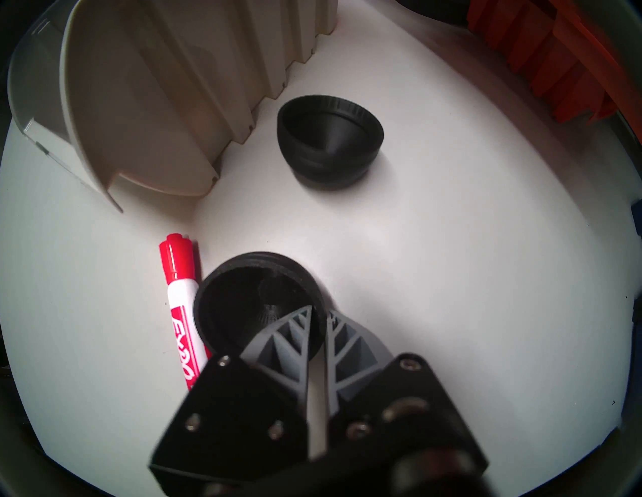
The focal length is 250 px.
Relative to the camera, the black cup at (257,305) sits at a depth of 5.2 inches.
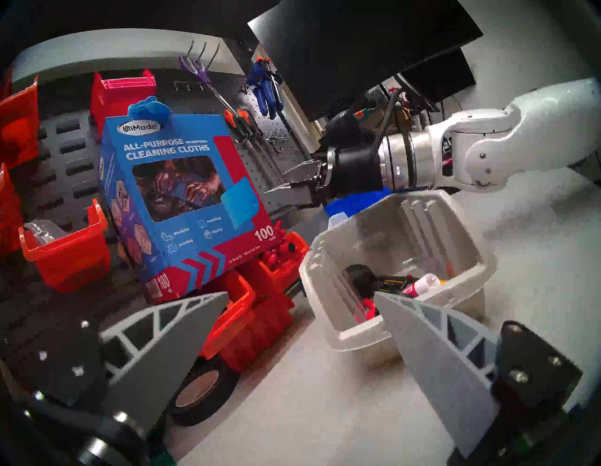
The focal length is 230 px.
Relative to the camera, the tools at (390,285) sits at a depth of 11.6 inches.
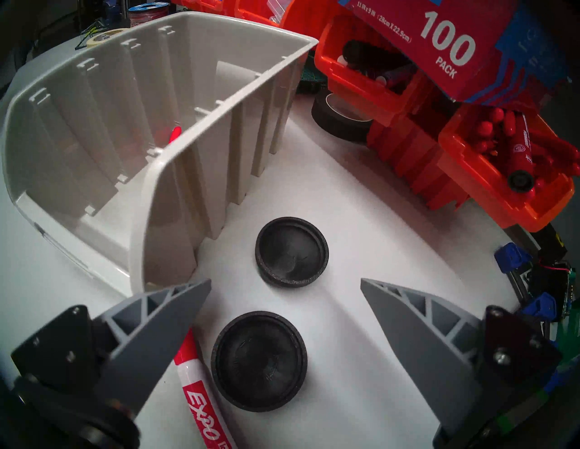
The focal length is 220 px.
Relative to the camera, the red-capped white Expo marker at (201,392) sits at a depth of 4.7 inches.
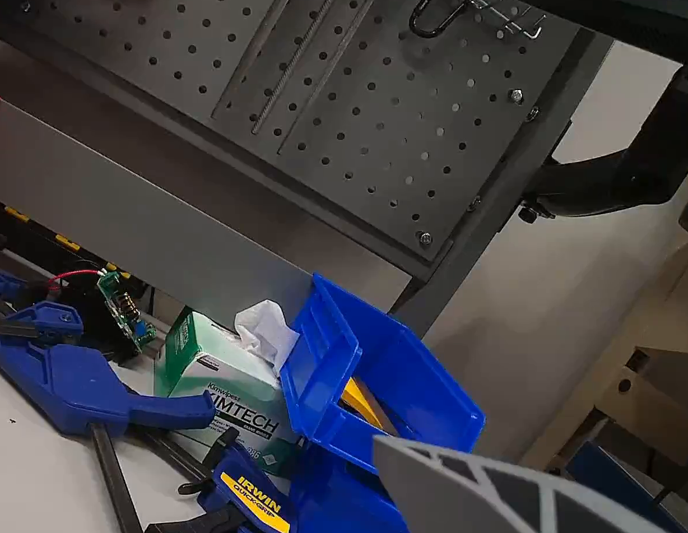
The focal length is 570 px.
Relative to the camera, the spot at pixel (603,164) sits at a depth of 18.6 inches.
